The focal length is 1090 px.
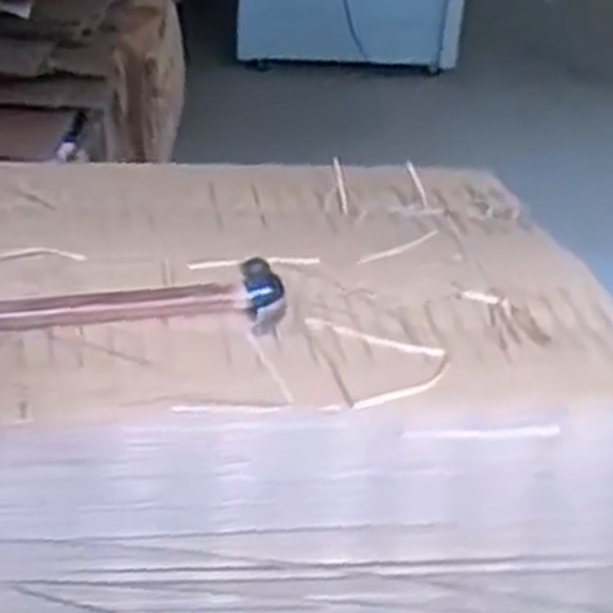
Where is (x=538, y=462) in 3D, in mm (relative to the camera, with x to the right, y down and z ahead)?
(169, 114, 796)

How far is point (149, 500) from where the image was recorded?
75.6cm

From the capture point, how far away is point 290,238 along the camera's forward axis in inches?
38.15

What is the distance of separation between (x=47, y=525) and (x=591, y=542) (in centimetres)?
40.0

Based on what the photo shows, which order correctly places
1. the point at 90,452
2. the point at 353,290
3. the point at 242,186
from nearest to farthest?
the point at 90,452 → the point at 353,290 → the point at 242,186

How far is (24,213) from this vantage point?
0.960 m

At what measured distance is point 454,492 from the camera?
796 mm

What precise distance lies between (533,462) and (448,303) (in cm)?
16.6

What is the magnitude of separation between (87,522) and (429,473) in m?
0.244

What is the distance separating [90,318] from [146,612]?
0.220 meters

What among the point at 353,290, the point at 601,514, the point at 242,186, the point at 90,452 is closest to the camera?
the point at 90,452

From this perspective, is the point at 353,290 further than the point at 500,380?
Yes

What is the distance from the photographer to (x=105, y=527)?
29.94 inches

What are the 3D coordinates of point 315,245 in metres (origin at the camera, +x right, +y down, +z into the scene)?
(0.008, -0.054, 0.964)

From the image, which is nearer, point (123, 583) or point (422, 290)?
point (123, 583)

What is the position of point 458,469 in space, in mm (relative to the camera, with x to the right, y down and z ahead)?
(110, 118, 788)

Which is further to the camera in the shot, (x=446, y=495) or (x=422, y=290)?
(x=422, y=290)

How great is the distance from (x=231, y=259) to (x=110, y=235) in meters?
0.116

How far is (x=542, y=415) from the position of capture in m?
0.788

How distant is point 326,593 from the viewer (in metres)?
0.809

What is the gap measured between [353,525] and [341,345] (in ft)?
0.451

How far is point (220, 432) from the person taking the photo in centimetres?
74.3

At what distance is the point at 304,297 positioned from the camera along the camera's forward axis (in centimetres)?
87.6
